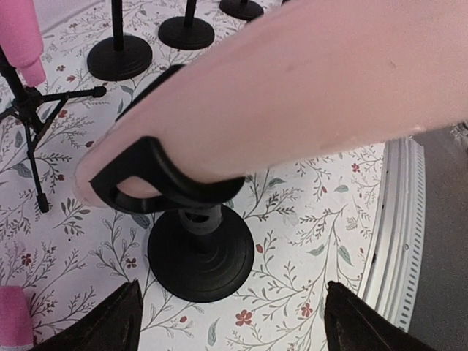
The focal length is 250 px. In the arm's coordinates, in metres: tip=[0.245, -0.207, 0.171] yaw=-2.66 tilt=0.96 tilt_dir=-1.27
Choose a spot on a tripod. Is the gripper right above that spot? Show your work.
Tripod: at (28, 99)
Where the gripper would land: (193, 295)
Gap right in the picture ~ -0.211 m
Gap up in the picture ~ 0.169 m
Picture right, in the arm's axes = (cos(yaw), sin(yaw)) = (cos(-2.66), sin(-2.66)) = (-0.886, -0.463)
Picture up, in the arm's axes = (-sin(yaw), cos(yaw)) = (0.463, -0.886)
Move = gap right * picture right + gap up * picture up = -0.211 * (-0.886, -0.463) + 0.169 * (0.463, -0.886) = (0.265, -0.052) m
New position = tip + move = (0.245, -0.207) + (0.265, -0.052) = (0.510, -0.259) m
Distance to move = sqrt(0.265**2 + (-0.052)**2) = 0.270 m
Lined up (within 0.02 m)? 0.270 >= 0.02, so no
